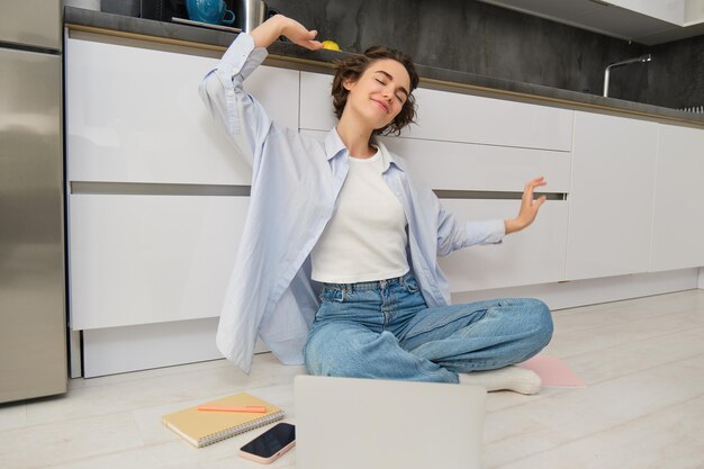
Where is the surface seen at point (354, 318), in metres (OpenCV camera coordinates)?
(0.01, 0.22, 1.45)

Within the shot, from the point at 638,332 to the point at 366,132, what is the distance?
4.34ft

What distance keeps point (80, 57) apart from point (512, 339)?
4.08ft

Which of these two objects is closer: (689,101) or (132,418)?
(132,418)

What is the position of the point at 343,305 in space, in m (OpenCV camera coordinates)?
(-0.02, 0.18, 1.45)

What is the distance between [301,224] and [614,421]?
87 centimetres

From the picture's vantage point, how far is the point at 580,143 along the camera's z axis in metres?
2.32

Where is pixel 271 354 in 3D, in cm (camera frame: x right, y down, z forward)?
(-25, 37, 174)

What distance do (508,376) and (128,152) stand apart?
1.11 m

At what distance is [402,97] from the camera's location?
154 cm

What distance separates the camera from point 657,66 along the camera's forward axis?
11.4ft

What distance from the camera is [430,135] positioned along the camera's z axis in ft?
6.29

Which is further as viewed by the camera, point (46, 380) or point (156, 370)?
point (156, 370)

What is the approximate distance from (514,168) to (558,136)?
0.27m

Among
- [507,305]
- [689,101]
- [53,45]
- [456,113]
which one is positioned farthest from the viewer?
[689,101]

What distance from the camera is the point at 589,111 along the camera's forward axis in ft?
7.73

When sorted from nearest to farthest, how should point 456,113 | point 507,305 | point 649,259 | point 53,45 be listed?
point 53,45, point 507,305, point 456,113, point 649,259

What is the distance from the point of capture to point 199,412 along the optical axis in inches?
49.2

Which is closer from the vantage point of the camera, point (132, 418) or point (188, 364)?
point (132, 418)

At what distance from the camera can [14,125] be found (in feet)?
3.92

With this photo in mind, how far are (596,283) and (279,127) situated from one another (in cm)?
177

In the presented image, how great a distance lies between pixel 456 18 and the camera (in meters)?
2.69

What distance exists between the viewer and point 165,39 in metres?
1.42
